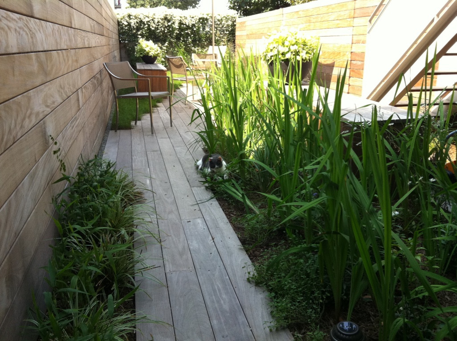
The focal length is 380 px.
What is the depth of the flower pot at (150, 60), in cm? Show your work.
Opposite edges: (140, 57), (156, 60)
Real size ≈ 36.3 cm
Size in the image = √((156 − 140)² + (60 − 57)²) = 16 px
Distance from the camera = focal length × real size / size in the image = 380 × 36.3 / 16 = 862.1 cm
